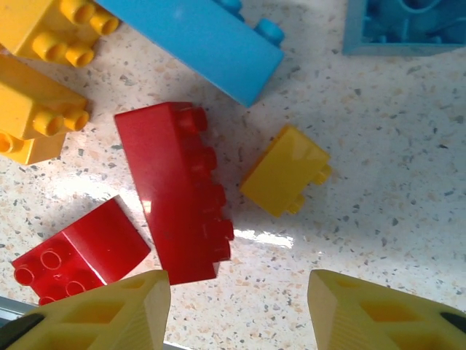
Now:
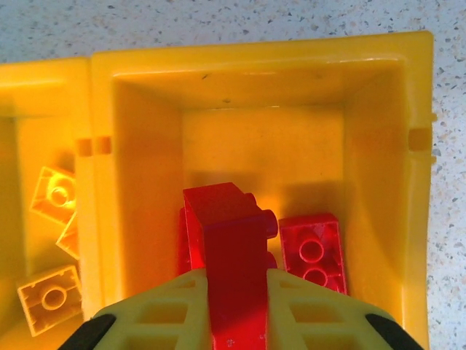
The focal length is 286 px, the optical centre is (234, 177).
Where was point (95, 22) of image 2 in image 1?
out of view
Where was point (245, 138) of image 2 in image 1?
out of view
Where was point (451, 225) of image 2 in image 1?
out of view
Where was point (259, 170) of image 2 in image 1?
out of view
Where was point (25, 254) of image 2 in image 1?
out of view
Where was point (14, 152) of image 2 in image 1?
out of view
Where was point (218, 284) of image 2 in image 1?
on the gripper
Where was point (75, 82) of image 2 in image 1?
out of view
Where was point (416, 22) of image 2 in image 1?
out of view
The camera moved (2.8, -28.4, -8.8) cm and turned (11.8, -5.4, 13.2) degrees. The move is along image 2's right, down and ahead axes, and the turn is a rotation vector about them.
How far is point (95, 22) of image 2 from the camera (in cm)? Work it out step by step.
In image 1: out of view, so can't triangulate
Depth by eye ~ 18.6 cm
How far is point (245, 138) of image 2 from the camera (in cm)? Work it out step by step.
In image 1: out of view, so can't triangulate
Depth by eye ~ 17.5 cm
